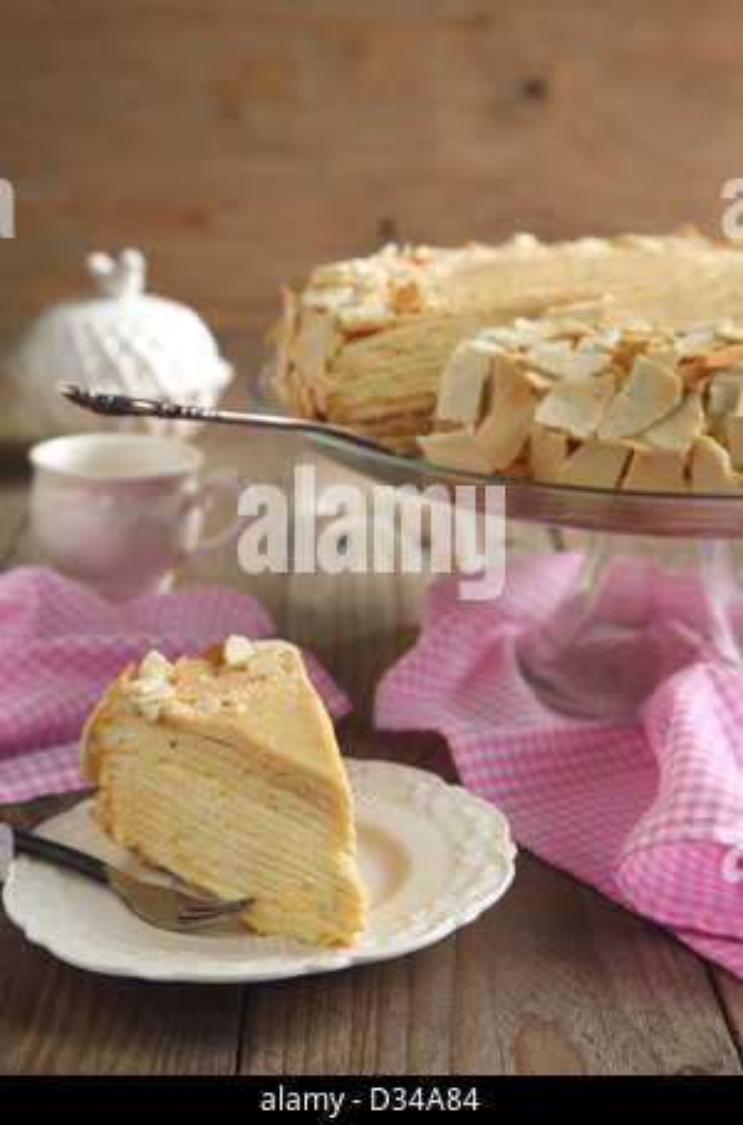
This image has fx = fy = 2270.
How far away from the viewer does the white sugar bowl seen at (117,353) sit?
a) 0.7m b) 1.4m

b

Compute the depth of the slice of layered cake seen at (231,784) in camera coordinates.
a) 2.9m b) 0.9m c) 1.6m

b

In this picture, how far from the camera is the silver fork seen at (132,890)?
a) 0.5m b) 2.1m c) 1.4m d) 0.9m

d

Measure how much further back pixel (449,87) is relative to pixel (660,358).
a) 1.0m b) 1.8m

a

